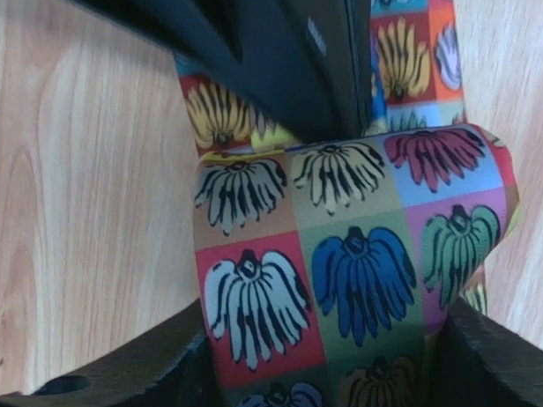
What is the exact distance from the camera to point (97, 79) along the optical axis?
0.532 feet

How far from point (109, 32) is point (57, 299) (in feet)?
0.26

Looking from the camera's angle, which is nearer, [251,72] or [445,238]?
[445,238]

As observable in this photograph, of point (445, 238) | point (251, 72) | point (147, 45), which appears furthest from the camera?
point (147, 45)

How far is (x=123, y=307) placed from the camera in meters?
0.17

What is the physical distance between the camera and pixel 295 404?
0.10 m

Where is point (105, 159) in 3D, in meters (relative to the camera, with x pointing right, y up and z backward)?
(-0.046, 0.012, -0.165)

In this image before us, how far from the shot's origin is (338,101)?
0.405 feet

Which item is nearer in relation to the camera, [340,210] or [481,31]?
[340,210]

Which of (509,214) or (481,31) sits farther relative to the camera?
(481,31)

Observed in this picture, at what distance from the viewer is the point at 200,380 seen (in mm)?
91

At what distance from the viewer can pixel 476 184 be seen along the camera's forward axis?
0.10 metres

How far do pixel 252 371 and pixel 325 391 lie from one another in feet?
0.05

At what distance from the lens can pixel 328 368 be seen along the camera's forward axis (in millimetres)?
103

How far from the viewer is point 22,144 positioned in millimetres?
169

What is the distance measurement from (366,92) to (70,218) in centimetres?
9.2

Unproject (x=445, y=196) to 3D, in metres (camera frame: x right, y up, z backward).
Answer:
(0.032, 0.001, -0.103)

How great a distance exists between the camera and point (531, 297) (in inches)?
5.95

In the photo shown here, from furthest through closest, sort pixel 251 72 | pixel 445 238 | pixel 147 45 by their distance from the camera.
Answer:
pixel 147 45 → pixel 251 72 → pixel 445 238

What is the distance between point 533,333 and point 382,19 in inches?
3.74

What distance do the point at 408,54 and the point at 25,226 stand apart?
118 mm

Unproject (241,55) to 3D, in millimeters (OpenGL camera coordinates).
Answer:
(-6, 31, -123)

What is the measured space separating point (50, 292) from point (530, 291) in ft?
0.45
